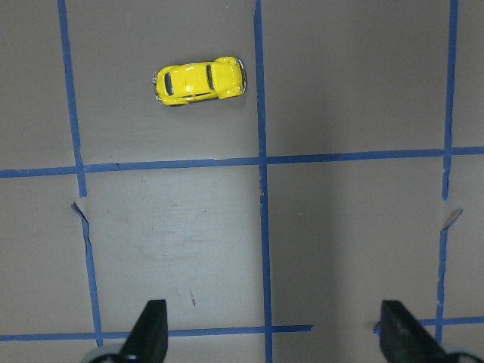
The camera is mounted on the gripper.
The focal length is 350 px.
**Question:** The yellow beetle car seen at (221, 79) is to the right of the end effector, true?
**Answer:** nope

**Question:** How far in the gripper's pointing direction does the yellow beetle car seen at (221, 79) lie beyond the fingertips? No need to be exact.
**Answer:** About 28 centimetres.

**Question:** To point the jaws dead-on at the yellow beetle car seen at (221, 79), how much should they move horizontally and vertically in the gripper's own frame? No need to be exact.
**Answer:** Left by 4 centimetres, then up by 15 centimetres.

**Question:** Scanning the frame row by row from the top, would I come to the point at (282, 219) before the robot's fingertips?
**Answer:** Yep.

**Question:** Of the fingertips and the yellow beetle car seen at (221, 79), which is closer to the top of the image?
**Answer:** The yellow beetle car seen at (221, 79).

